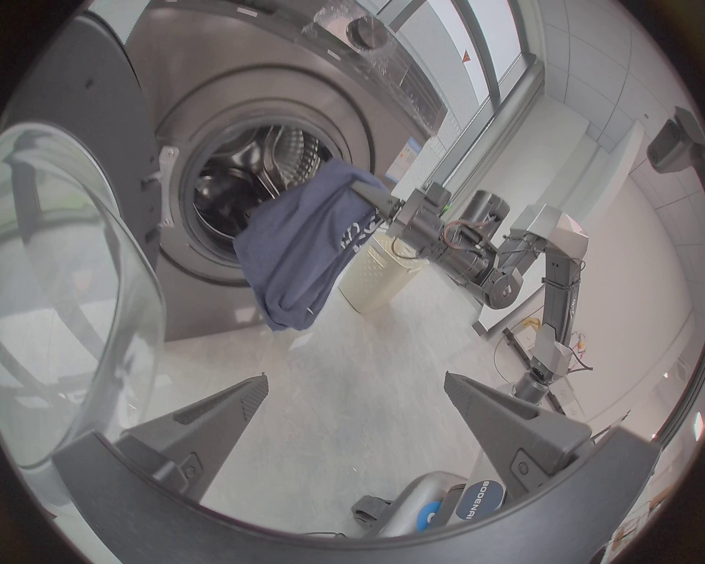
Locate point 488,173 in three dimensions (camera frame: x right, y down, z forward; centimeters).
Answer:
(167.5, -133.8, 184.9)

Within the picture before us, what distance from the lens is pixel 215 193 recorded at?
46.7cm

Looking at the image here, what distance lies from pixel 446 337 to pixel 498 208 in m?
1.27

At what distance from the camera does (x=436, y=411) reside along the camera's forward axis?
0.74m

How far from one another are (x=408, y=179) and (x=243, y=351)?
1.93 metres

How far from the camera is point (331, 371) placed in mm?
659

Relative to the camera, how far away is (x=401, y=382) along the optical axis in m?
0.78

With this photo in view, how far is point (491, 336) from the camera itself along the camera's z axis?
1.63m

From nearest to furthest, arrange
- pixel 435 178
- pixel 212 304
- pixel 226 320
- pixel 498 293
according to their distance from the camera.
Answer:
pixel 498 293, pixel 212 304, pixel 226 320, pixel 435 178

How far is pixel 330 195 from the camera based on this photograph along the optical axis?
247 mm

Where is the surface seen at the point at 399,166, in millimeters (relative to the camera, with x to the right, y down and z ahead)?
(115, -281, 414)

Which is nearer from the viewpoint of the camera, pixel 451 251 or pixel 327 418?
pixel 451 251

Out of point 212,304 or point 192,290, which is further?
point 212,304

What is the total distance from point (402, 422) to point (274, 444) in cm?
48.3

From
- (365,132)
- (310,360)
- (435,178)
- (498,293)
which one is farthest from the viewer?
(435,178)

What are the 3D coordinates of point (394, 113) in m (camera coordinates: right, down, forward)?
(0.082, -0.325, 0.289)

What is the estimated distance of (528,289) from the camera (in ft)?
4.41

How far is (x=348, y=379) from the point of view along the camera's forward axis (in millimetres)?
668

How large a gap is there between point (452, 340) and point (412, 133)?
4.430 ft

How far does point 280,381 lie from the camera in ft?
1.76

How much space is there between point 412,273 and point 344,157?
685 millimetres

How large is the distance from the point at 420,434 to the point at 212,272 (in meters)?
0.91
